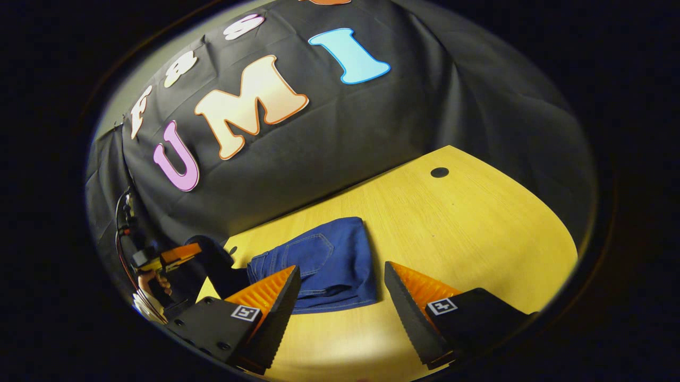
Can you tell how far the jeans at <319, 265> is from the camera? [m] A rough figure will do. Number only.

0.31

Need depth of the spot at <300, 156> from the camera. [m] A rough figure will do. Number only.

0.54

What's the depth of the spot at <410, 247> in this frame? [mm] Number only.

319

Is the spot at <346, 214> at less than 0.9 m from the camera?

Yes

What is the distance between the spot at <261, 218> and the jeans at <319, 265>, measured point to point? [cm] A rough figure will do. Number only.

47

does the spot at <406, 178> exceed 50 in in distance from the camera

No

